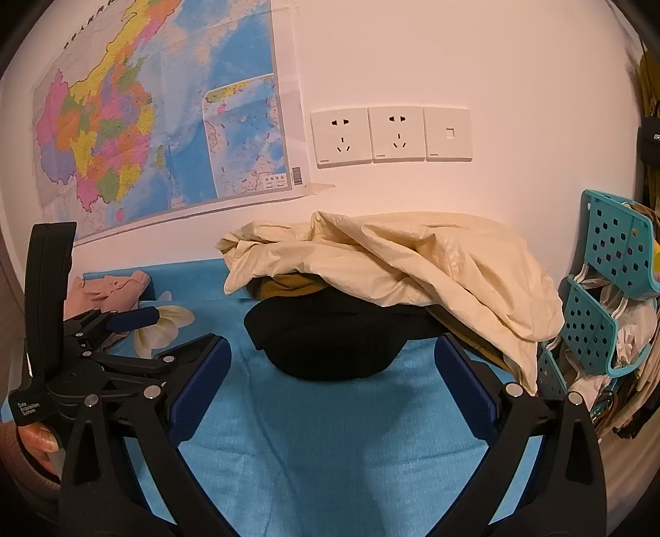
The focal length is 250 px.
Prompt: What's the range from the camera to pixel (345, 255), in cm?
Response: The depth is 27.2 cm.

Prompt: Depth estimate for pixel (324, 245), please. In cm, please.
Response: It's 28.3 cm away.

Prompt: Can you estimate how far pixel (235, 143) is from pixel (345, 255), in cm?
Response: I get 24.4 cm.

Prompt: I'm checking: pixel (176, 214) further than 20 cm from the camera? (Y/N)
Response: Y.

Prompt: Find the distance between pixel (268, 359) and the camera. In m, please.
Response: Somewhere near 0.294 m.

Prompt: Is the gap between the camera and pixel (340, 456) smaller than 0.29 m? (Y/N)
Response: Y.

